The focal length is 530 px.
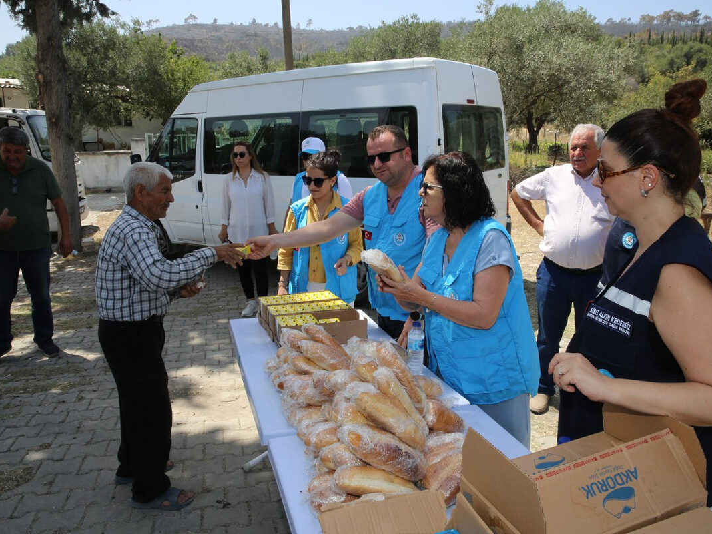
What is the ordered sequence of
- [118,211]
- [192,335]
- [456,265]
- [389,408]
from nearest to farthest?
[389,408] < [456,265] < [192,335] < [118,211]

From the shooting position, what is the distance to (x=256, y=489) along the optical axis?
3.37 m

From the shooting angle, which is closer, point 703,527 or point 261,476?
point 703,527

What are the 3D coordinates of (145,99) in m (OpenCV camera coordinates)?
(-11.52, -9.18, 29.51)

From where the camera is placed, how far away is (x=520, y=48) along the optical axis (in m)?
22.3

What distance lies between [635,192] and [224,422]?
141 inches

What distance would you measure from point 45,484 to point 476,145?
5.60 meters

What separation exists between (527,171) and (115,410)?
17003 mm

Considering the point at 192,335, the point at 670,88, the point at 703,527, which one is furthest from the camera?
the point at 192,335

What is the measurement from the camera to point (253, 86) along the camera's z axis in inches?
291

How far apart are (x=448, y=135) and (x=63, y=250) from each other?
4.37 m

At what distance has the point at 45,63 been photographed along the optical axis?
29.9 feet

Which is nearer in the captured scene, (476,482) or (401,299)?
(476,482)

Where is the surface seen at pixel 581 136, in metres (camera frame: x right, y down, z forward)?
(1.62, -0.94, 3.77)

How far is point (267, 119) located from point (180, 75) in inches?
1091

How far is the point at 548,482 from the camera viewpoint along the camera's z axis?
1152mm

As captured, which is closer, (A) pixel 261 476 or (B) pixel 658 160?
(B) pixel 658 160

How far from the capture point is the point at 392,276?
2.39m

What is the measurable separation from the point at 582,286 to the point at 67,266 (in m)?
8.76

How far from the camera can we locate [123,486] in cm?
338

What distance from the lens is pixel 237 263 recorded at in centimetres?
342

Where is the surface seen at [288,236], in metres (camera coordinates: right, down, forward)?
(-0.46, -0.21, 3.63)

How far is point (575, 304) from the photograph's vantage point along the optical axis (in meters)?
4.08
